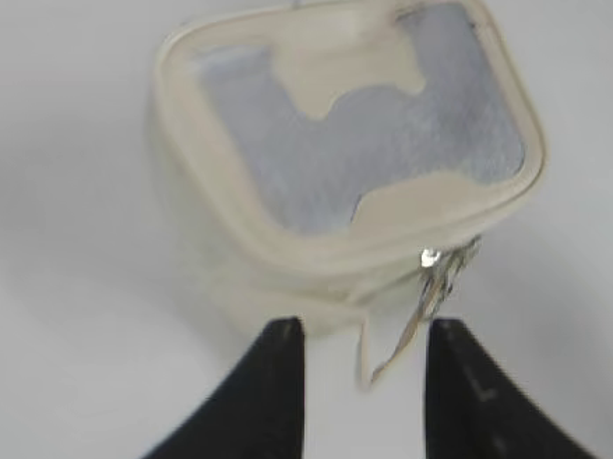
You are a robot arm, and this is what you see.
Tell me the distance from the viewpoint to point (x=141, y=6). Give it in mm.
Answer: ~470 mm.
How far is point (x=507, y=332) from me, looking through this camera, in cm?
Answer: ~41.9 cm.
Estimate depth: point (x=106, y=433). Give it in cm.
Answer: ~37.6 cm.
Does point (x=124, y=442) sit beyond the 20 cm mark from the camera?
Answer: Yes.
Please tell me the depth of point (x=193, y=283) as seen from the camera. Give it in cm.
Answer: ~40.8 cm.
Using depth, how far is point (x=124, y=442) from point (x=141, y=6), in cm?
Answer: ~28.0 cm.
